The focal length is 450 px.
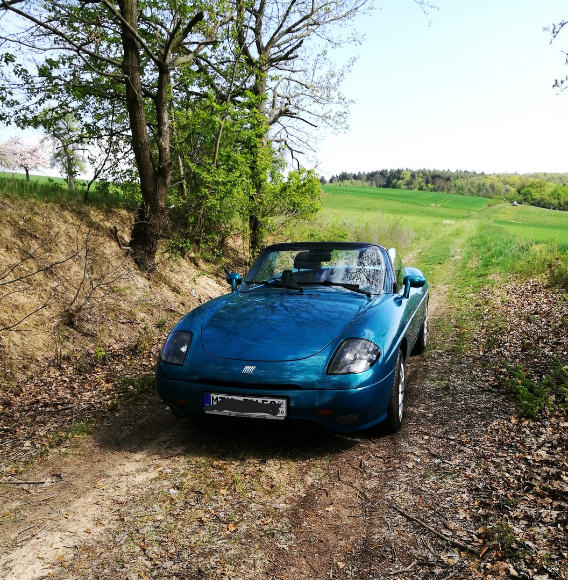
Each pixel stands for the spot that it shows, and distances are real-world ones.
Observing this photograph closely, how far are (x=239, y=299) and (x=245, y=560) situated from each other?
8.11 feet

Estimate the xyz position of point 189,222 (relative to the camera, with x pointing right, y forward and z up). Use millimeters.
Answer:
(-2185, 10320, 1575)

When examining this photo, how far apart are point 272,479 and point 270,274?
2442 millimetres

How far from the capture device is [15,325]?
5434 mm

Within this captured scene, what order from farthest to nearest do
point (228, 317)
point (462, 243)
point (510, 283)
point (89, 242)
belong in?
1. point (462, 243)
2. point (510, 283)
3. point (89, 242)
4. point (228, 317)

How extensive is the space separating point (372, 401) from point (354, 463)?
0.48 metres

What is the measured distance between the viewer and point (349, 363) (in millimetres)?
3178

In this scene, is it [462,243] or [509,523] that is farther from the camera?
[462,243]

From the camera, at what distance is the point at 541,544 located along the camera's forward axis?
231 centimetres

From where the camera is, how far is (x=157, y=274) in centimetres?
880

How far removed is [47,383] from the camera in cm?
511

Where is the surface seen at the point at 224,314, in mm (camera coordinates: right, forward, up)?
(-522, 3918, -220)

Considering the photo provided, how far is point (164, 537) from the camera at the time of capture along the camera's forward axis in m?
2.42

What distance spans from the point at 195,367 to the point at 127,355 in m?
3.20

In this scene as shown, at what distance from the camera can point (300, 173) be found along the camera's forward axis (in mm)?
12328

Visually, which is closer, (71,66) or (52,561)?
(52,561)

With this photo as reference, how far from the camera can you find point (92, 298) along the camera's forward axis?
6859mm

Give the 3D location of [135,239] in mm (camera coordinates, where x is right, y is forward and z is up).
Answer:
(-2864, 8586, 968)

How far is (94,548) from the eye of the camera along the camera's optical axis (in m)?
2.34

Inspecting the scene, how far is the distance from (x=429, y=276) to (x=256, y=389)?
1300 cm

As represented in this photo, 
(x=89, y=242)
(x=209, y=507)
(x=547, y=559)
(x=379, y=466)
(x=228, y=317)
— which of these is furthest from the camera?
(x=89, y=242)

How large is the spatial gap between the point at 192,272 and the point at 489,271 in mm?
9261

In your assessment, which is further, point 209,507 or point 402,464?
point 402,464
